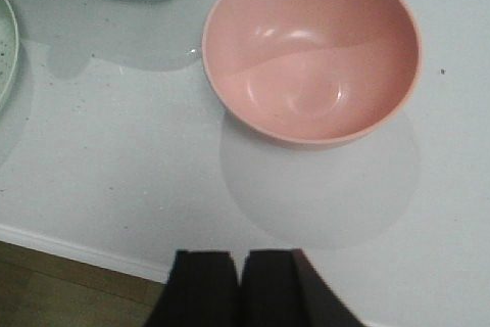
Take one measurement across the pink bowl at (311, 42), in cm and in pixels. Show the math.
True size ≈ 13.3 cm
Opposite edges: (203, 51), (419, 51)
Size in the image = 419 − 203 = 216 px
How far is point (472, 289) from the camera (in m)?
0.314
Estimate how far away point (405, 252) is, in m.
0.322
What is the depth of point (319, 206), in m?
0.334
